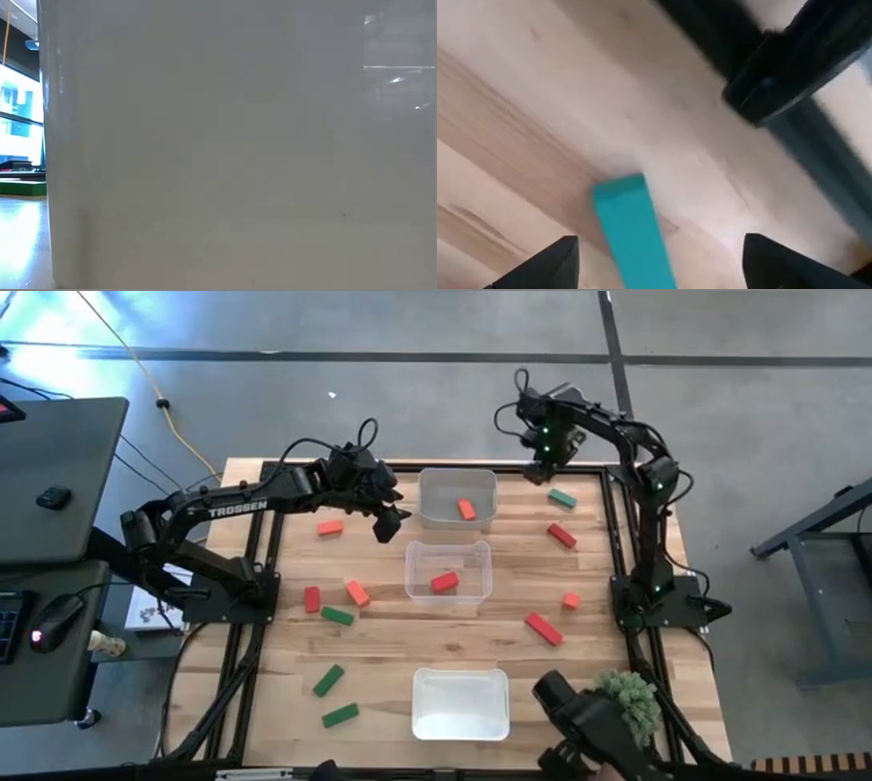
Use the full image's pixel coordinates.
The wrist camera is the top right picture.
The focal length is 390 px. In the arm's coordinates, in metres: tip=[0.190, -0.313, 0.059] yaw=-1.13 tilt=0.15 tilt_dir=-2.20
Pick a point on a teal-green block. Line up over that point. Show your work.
Teal-green block: pixel (634, 258)
Where the gripper would land: (642, 154)
Error right in the picture ≈ -0.004 m
Error up in the picture ≈ -0.047 m
Picture right, in the arm's axes = (cos(yaw), sin(yaw)) = (cos(-1.13), sin(-1.13)) = (0.427, -0.904)
Picture up, in the arm's axes = (-sin(yaw), cos(yaw)) = (0.904, 0.427)
Move = error right * picture right + error up * picture up = -0.004 * (0.427, -0.904) + (-0.047) * (0.904, 0.427) = (-0.044, -0.016) m
New position = tip + move = (0.190, -0.313) + (-0.044, -0.016) = (0.146, -0.329) m
Length of the move = sqrt((-0.044)^2 + (-0.016)^2) = 0.047 m
Lined up to begin with (within 0.02 m)? 0.047 >= 0.02, so no
